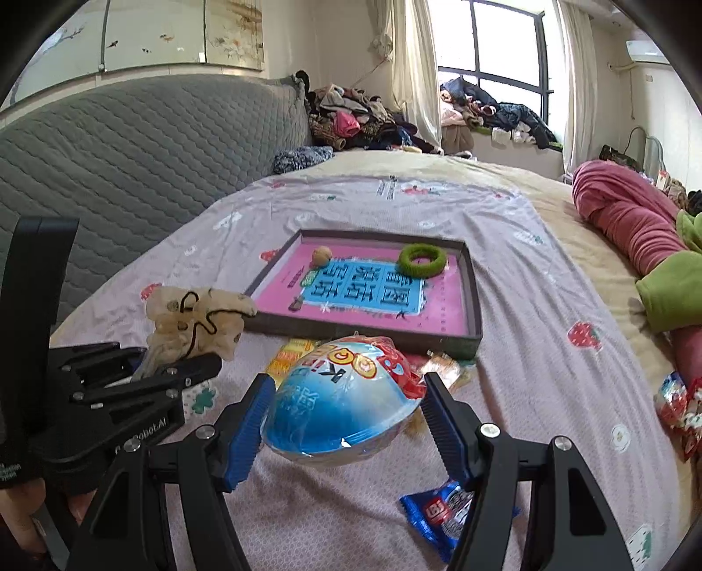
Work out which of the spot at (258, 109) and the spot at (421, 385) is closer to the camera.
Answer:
That's the spot at (421, 385).
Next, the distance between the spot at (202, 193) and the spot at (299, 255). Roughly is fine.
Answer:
I get 62 centimeters.
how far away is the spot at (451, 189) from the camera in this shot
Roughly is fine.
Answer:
Close to 74 centimeters.
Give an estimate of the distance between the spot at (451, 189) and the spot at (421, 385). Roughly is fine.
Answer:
Estimated: 80 centimeters.
